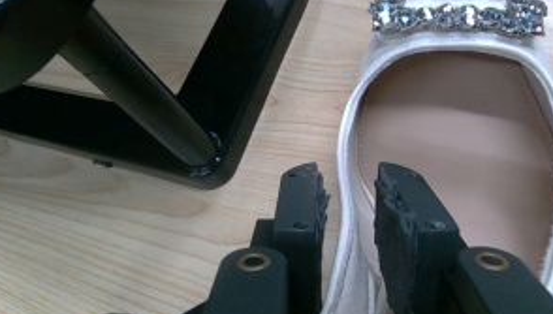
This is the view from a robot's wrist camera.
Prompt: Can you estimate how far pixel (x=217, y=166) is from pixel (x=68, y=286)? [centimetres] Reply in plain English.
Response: Measured in 3D, the distance from pixel (x=68, y=286) to pixel (x=217, y=166) is 8.7 cm.

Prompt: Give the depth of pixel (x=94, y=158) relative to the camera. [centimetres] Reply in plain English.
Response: The picture puts pixel (x=94, y=158) at a depth of 21.1 cm.

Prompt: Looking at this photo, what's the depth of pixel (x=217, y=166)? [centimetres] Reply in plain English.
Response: Pixel (x=217, y=166) has a depth from the camera of 17.8 cm.

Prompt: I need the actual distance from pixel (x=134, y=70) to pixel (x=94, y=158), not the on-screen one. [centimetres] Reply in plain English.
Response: Straight-line distance, pixel (x=134, y=70) to pixel (x=94, y=158): 9.5 cm.

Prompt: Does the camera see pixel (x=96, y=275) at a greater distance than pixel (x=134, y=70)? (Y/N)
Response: Y.

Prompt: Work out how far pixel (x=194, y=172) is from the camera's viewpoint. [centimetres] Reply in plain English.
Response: The depth of pixel (x=194, y=172) is 17.8 cm.

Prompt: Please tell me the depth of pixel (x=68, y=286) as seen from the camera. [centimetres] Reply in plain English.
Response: Pixel (x=68, y=286) sits 18.8 cm from the camera.

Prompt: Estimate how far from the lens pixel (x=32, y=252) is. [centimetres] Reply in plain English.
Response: Relative to the camera, pixel (x=32, y=252) sits at a depth of 20.3 cm.

